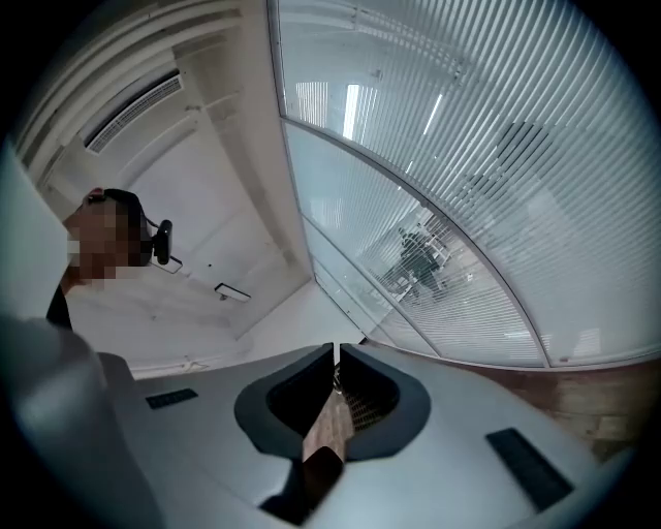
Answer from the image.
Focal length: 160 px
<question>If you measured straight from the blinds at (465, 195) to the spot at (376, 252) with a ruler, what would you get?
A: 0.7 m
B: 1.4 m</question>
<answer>A</answer>
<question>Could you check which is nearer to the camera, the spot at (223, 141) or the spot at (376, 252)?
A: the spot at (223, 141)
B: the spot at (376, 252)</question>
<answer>B</answer>
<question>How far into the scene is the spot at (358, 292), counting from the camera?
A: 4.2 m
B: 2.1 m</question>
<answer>B</answer>
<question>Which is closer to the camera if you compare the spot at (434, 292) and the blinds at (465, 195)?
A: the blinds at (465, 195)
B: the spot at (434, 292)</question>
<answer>A</answer>
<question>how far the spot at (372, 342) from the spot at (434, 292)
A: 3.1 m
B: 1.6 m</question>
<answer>A</answer>
